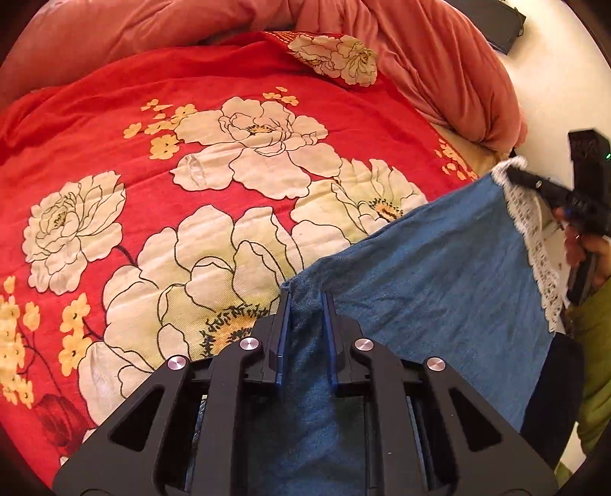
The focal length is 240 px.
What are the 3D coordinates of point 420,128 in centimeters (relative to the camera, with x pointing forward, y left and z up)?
(33.4, -19.8, 19.9)

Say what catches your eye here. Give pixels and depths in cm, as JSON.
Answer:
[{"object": "red floral sheet", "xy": [199, 126], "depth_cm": 19.5}, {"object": "blue pants", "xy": [438, 267], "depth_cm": 14.7}]

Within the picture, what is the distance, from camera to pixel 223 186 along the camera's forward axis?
0.162 m

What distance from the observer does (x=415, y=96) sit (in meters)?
0.404

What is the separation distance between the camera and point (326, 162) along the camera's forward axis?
209mm

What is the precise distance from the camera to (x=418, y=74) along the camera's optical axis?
0.372m

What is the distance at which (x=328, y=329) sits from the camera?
0.283 ft

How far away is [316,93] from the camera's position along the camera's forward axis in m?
0.298

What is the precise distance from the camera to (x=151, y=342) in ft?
0.309

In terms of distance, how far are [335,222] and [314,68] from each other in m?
0.316

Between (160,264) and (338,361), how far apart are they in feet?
0.363

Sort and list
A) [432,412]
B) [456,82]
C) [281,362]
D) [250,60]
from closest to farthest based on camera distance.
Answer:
[432,412]
[281,362]
[250,60]
[456,82]

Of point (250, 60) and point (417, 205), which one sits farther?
point (250, 60)

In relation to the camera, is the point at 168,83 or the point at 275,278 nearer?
the point at 275,278

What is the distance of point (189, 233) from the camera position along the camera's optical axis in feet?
0.443

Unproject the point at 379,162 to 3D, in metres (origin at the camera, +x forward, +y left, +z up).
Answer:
(0.238, -0.081, 0.089)

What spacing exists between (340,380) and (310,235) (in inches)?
4.16
